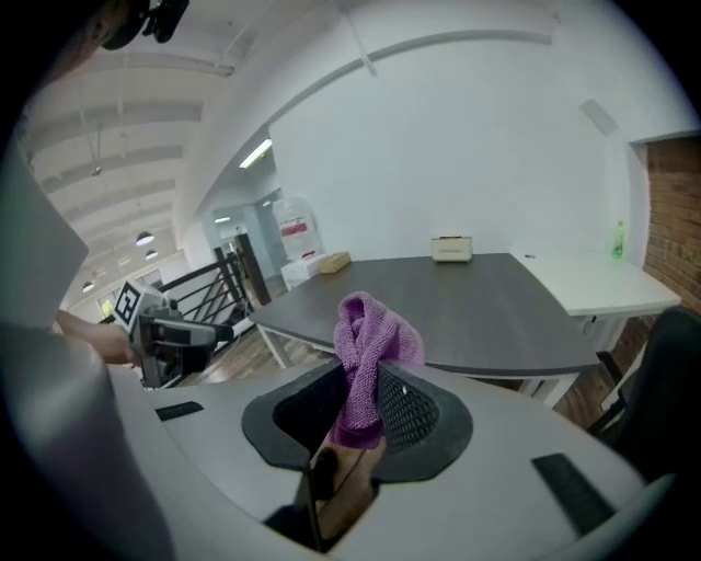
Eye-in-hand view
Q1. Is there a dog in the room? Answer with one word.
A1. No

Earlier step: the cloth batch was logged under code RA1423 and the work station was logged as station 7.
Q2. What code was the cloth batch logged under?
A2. RA1423

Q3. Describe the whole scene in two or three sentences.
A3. The view is a wide fisheye shot of a bright indoor room with white walls, a dark-topped table, a white table and a brick section on the right. A gripper in the foreground is pinching something soft and purple. On the left, a person's hand is near another device with a black-and-white square marker on it.

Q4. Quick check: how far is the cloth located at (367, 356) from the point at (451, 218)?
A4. Around 96.3 cm.

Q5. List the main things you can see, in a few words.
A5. Purple cloth, gripper, tables, small box, green bottle, black chair, railing

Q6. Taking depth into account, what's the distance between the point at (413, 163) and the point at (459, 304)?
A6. Around 79.1 cm.

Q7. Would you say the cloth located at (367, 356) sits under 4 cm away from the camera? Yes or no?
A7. No.

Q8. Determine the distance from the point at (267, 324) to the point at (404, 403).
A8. Around 66.3 cm.

